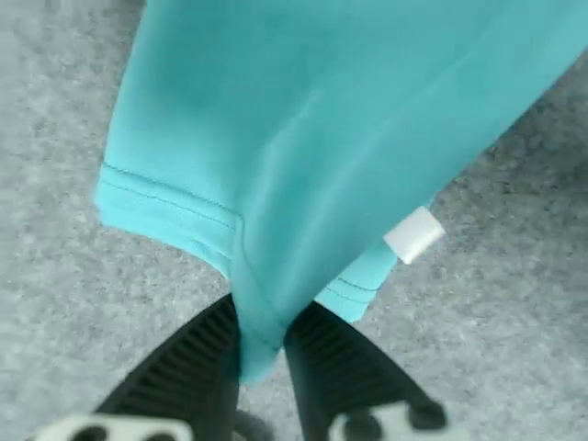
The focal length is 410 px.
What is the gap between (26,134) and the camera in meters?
0.187

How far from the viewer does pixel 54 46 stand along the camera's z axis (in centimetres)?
17.3

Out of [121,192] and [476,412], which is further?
[476,412]

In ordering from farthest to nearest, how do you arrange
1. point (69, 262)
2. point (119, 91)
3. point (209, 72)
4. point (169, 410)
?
point (69, 262) > point (119, 91) > point (209, 72) > point (169, 410)

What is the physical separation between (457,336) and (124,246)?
0.166m

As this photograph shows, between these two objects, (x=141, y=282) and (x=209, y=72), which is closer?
(x=209, y=72)

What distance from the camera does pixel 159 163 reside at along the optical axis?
6.64 inches

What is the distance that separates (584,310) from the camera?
189 millimetres

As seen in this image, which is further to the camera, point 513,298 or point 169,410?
point 513,298

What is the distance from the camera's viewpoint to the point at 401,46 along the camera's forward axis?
14.3 centimetres

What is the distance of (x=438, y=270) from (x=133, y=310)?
0.495 ft

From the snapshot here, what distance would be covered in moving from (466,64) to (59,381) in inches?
9.97

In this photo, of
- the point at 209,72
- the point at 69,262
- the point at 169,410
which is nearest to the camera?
the point at 169,410

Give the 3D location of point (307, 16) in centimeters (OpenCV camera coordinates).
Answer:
(0.5, -7.2, 14.7)

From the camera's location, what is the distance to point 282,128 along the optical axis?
6.22 inches

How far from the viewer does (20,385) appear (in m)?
0.236

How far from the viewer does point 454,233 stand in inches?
7.22

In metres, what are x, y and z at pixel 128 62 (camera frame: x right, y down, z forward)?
(-0.068, -0.066, 0.172)

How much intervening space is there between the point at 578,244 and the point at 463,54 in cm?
10.2

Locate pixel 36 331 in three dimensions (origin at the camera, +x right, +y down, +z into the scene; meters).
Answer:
(-0.136, 0.058, 0.220)

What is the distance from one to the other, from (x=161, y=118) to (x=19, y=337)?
15.3cm

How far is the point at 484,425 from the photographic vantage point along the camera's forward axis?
0.214 meters

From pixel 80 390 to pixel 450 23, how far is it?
25.3cm
